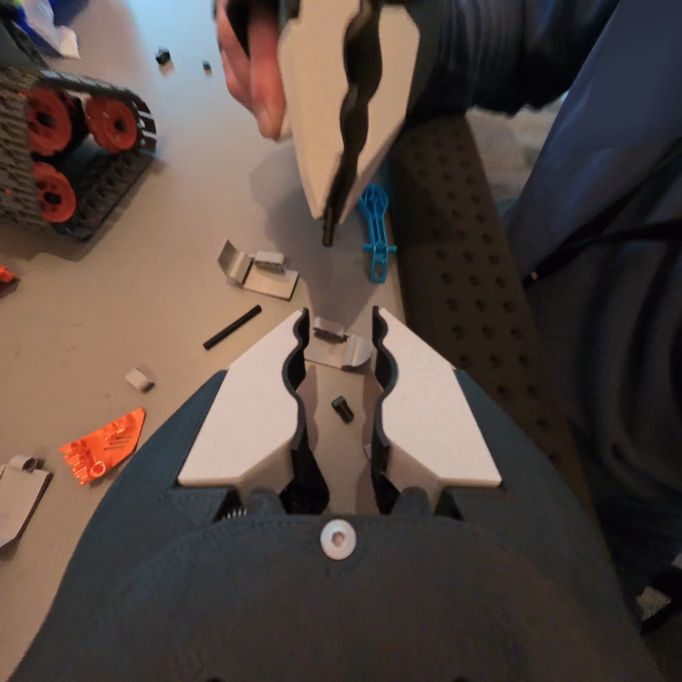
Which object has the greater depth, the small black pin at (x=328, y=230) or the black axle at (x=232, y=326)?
Depth comparison of the small black pin at (x=328, y=230) and the black axle at (x=232, y=326): the farther is the black axle.
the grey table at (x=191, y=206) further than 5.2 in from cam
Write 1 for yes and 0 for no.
1
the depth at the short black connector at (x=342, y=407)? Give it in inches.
From where the picture was taken, the short black connector at (x=342, y=407) is about 7.3 in away.
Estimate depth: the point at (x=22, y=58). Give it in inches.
Looking through the camera, the point at (x=22, y=58) is about 6.9 in away.
